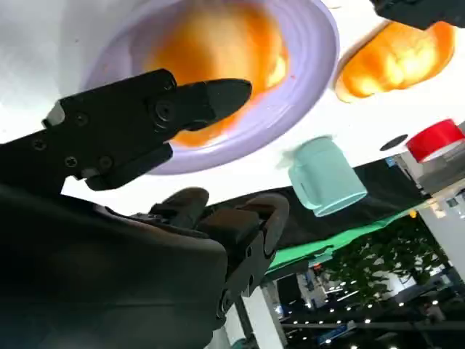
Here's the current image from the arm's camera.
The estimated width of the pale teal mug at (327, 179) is 3.4 inches.
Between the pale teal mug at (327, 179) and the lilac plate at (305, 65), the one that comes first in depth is the lilac plate.
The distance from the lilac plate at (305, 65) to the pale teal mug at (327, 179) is 7.3 inches.
